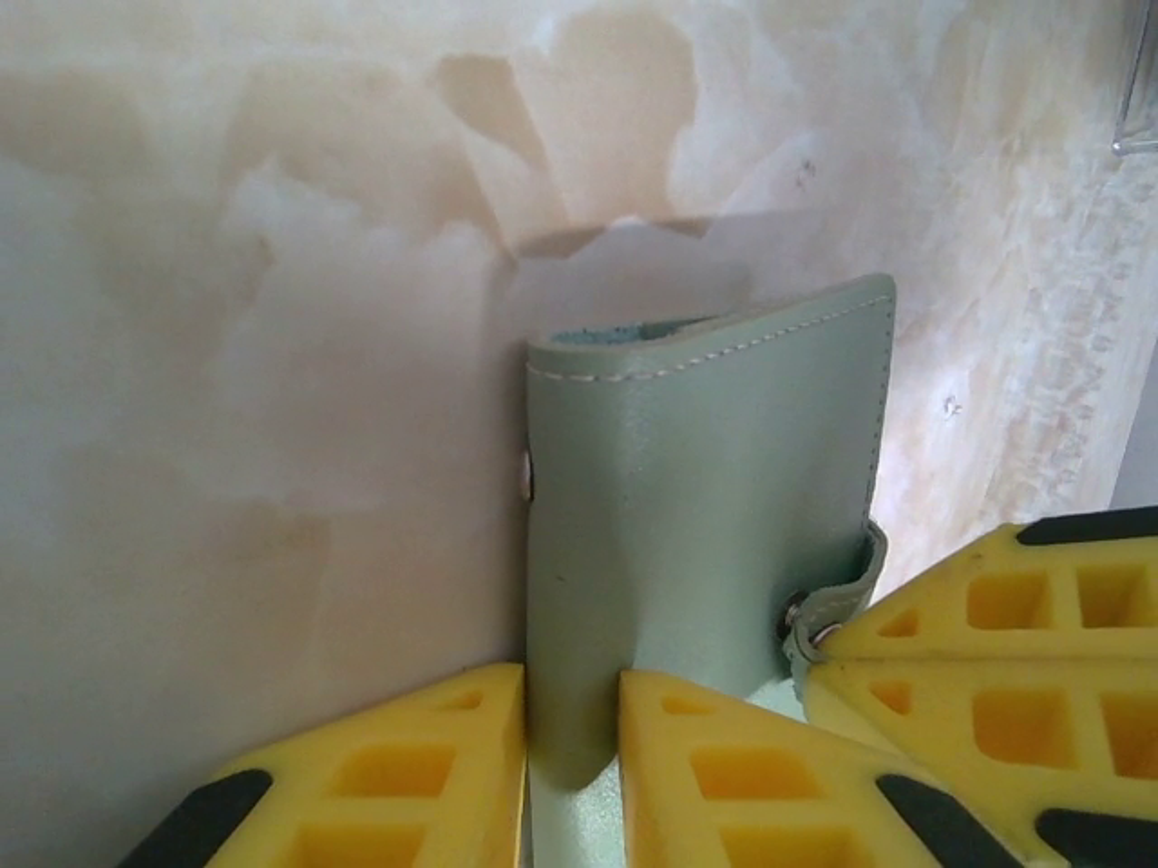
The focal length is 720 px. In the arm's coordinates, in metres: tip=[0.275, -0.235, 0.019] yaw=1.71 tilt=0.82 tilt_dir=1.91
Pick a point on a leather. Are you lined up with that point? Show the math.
Leather: at (724, 489)
Spot straight below the gripper: (573, 699)
Offset right in the picture ≈ 0.018 m
Offset up in the picture ≈ 0.028 m
Picture right, in the arm's axes = (cos(yaw), sin(yaw)) = (cos(1.71), sin(1.71)) = (-0.139, 0.990)
Picture up, in the arm's axes = (-sin(yaw), cos(yaw)) = (-0.990, -0.139)
Move = offset right · picture right + offset up · picture up = 0.018 · (-0.139, 0.990) + 0.028 · (-0.990, -0.139) = (-0.030, 0.014) m
Goal = tip + move = (0.275, -0.235) + (-0.030, 0.014) = (0.245, -0.221) m
Length of the move = √((-0.030)² + 0.014²) = 0.033 m
Lined up (within 0.02 m)? 0.033 ≥ 0.02, so no
